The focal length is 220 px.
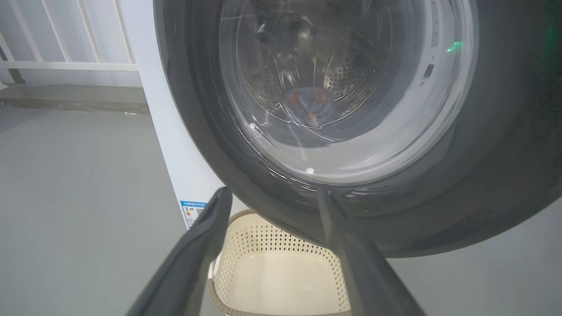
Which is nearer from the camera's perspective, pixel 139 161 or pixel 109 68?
pixel 139 161

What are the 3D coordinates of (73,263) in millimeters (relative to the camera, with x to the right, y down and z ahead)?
(-491, 261, 478)

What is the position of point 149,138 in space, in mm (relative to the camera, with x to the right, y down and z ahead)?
(-569, -68, 919)

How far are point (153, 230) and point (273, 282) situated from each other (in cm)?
35.0

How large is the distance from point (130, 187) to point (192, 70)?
0.580 meters

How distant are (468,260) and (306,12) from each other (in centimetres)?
72.3

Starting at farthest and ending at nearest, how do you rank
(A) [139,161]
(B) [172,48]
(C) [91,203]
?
(A) [139,161], (C) [91,203], (B) [172,48]

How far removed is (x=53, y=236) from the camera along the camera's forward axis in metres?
0.525

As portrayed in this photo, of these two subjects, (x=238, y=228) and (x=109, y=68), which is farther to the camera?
(x=109, y=68)

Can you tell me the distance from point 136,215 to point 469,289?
0.888 metres

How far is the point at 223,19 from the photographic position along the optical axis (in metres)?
0.291

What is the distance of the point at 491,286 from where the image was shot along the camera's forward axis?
490mm

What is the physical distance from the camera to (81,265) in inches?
18.86

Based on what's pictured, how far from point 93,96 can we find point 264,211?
117.4 cm

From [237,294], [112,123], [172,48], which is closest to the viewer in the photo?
[172,48]

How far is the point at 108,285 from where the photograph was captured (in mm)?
452

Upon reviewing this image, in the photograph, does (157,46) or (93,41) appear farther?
(93,41)

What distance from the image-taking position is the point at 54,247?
0.501 meters

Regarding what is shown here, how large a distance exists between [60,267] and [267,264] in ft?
1.595

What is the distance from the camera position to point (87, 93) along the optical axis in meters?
1.033

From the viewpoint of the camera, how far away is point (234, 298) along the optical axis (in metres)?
0.452

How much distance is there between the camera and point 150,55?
321 mm

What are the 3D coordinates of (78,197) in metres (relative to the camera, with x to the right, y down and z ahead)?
(-0.625, 0.135, 0.635)
